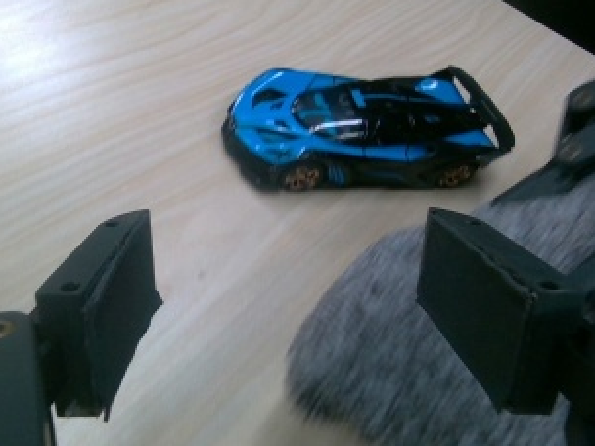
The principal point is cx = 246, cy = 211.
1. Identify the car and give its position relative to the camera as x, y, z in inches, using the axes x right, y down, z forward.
(1.4, -1.6, 8.2)
